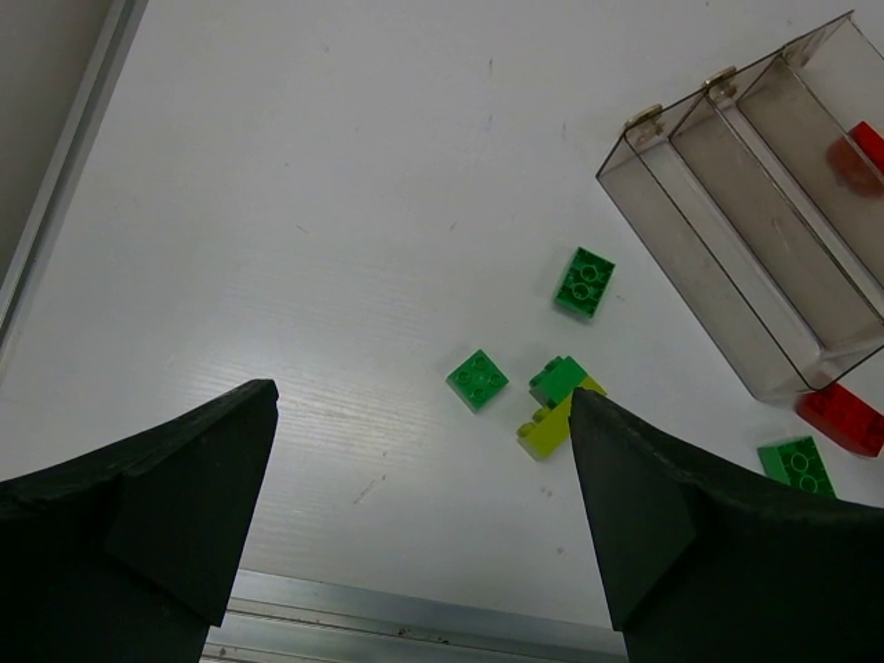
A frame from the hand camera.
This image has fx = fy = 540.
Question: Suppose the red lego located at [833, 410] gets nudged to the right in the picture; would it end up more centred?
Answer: no

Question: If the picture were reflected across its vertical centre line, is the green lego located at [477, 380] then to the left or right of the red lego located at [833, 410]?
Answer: right

